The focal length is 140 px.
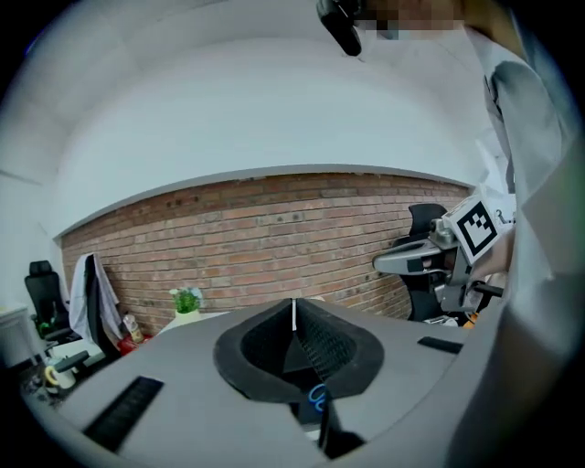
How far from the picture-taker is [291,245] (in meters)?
0.744

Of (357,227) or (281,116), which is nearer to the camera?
(281,116)

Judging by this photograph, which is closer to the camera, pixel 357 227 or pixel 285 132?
pixel 285 132

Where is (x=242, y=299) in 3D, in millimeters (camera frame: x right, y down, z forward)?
(-277, 374, 695)

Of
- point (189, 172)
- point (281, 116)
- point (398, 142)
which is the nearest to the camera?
point (189, 172)

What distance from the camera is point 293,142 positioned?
62.1 cm

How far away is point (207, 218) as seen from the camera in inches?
27.31

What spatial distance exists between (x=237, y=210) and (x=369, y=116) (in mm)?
1078

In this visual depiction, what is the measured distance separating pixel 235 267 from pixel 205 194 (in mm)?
449

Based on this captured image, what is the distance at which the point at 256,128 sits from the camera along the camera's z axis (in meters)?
0.599

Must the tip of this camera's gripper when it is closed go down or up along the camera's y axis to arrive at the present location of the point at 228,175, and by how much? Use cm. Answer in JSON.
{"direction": "up", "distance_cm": 33.5}

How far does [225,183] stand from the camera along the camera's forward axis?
71.2 cm

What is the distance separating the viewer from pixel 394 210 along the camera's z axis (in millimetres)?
853

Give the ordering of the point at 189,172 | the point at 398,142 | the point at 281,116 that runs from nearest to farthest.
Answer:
the point at 189,172 < the point at 281,116 < the point at 398,142

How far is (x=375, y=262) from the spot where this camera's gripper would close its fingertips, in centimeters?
15.7

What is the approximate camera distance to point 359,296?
30.74 inches

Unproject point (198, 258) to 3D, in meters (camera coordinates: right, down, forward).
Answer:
(-0.524, 0.146, 0.677)

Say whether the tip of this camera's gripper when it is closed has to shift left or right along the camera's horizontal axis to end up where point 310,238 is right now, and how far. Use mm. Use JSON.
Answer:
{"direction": "right", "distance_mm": 90}

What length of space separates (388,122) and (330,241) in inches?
39.11

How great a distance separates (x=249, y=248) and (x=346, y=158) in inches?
27.92

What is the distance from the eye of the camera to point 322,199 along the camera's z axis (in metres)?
0.780

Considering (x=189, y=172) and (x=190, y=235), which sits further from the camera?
(x=190, y=235)

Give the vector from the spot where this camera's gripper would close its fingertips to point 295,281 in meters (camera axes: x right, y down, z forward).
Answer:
(0.009, 0.223, 0.626)

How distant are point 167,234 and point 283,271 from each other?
729mm

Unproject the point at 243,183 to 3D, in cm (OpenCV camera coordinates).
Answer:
(-27.5, -27.5, 72.6)

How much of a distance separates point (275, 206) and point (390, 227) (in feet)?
2.584

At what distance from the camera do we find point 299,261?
745mm
